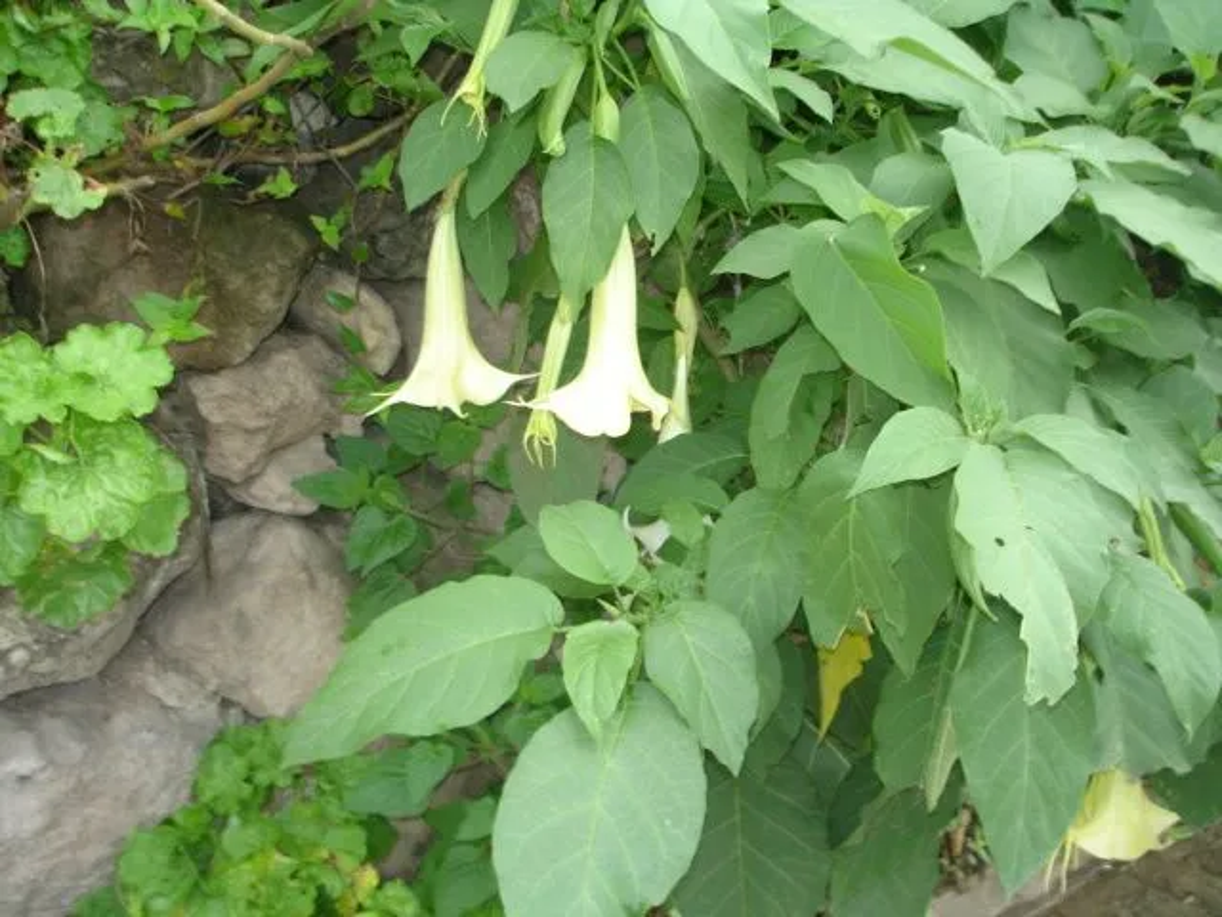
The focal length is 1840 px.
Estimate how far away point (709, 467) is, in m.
1.993
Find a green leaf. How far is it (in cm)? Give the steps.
Location: (428, 665)
Edges: (285, 747), (554, 597)
Apparent span = sqrt((554 - 285)^2 + (747 - 597)^2) = 308 px
True span ≈ 26.4 cm
Distance from the camera = focal length * true span / apparent span = 1840 * 26.4 / 308 = 157.7 cm
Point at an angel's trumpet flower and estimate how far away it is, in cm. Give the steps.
Location: (449, 331)
Edges: (445, 190), (455, 413)
Apparent span = sqrt((455 - 445)^2 + (413 - 190)^2) = 223 px
True span ≈ 22.0 cm
Distance from the camera = focal length * true span / apparent span = 1840 * 22.0 / 223 = 181.5 cm
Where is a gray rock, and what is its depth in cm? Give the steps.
Location: (170, 266)
Edges: (25, 270), (304, 270)
Apparent span = 304 - 25 = 279 px
True span ≈ 35.4 cm
Distance from the camera = focal length * true span / apparent span = 1840 * 35.4 / 279 = 233.5 cm
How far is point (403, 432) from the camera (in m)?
2.536
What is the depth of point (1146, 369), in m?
1.914
